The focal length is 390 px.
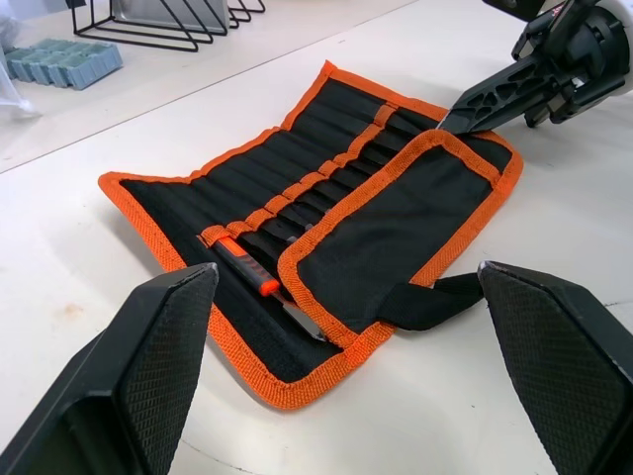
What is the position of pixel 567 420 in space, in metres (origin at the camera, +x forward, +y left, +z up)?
(0.069, -0.045, -0.033)

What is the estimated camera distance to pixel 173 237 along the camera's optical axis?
199mm

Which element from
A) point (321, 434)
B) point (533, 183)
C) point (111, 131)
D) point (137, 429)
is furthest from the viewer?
point (111, 131)

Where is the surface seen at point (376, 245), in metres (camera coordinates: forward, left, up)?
(0.202, -0.031, -0.005)

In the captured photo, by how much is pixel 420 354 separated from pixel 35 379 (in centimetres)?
15.5

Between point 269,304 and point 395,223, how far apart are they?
3.19 inches

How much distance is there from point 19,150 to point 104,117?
0.066m

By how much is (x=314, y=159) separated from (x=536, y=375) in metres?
0.198

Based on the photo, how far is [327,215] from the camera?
0.213 meters

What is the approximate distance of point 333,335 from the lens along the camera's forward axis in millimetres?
167

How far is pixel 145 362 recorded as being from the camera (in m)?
0.063

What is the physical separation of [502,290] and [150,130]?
0.920ft

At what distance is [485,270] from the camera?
10.0cm

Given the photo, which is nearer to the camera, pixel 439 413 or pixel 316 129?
pixel 439 413

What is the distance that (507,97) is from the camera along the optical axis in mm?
242

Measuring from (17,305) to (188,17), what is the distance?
39.0 cm

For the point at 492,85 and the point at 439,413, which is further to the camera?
the point at 492,85

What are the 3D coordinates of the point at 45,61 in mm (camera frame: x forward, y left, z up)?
(368, 257, 166)

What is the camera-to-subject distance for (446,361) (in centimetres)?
15.4

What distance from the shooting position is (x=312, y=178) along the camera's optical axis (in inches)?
9.43

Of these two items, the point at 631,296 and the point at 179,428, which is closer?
the point at 179,428

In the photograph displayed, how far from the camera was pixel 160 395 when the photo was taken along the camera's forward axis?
6.8 cm

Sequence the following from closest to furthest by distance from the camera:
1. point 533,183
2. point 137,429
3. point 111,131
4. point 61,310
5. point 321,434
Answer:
point 137,429, point 321,434, point 61,310, point 533,183, point 111,131
